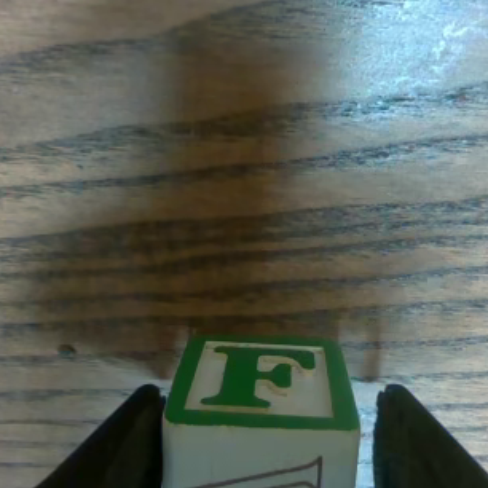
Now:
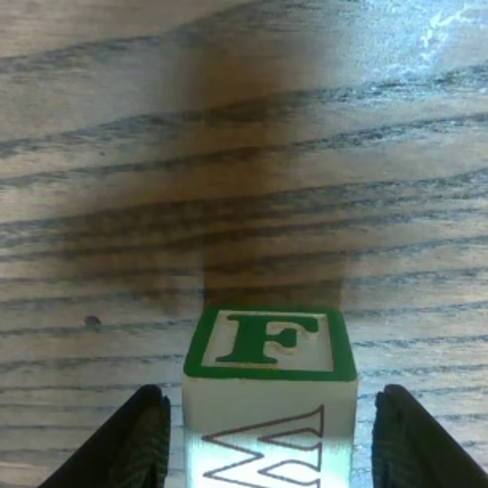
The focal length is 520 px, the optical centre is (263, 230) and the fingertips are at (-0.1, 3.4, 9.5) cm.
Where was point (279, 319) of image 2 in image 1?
[272, 353]
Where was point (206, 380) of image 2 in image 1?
[190, 427]
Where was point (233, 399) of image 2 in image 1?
[220, 448]
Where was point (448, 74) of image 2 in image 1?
[461, 89]
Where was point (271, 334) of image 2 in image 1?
[263, 370]
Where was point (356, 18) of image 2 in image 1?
[362, 25]
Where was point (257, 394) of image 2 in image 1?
[247, 443]
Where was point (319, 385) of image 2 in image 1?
[317, 434]
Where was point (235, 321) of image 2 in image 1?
[223, 354]
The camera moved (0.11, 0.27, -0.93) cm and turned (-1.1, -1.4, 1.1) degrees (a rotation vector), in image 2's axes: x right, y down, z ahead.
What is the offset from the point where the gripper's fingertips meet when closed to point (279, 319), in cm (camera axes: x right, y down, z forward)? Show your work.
Match in image 1: (272, 353)
Lens distortion: small
With the camera's turn undone = (272, 353) rotated by (1.1, 1.4, -1.1) degrees = (287, 342)
Disparity in y = 342 - 319 = 23 px
Pixels from centre = 342 - 230 = 112 px
Depth = (focal length * move down - pixels from centre * move ahead) / disparity = (520 * 0.27 - 112 * (-0.93)) / 23 = (140.4 - (-104.16)) / 23 = 244.56 / 23 = 10.6 cm
Right of the camera = (x - centre x) * depth / focal length = (279 - 263) * 10.6 / 520 = 0.3 cm
Down from the camera = (y - centre y) * depth / focal length = (319 - 230) * 10.6 / 520 = 1.8 cm
From the fingertips = (right, down, depth) - fingertips = (0.3, 1.8, 10.6) - (-0.1, 3.4, 9.5) = (0.4, -1.6, 1.1) cm
Between the fingers? no
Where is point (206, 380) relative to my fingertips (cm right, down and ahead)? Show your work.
Match in image 1: (190, 427)
Lens distortion: small
With the camera's turn undone = (190, 427) rotated by (1.1, 1.4, -1.1) degrees = (207, 416)
Disparity in y = 416 - 380 = 36 px
Pixels from centre = 416 - 230 = 186 px
Depth = (focal length * move down - pixels from centre * move ahead) / disparity = (520 * 0.27 - 186 * (-0.93)) / 36 = (140.4 - (-172.98)) / 36 = 313.38 / 36 = 8.7 cm
Right of the camera = (x - centre x) * depth / focal length = (206 - 263) * 8.7 / 520 = -1.0 cm
Down from the camera = (y - centre y) * depth / focal length = (380 - 230) * 8.7 / 520 = 2.5 cm
From the fingertips = (right, down, depth) - fingertips = (-1.0, 2.5, 8.7) - (-0.1, 3.4, 9.5) = (-0.9, -0.9, -0.8) cm
Between the fingers? maybe
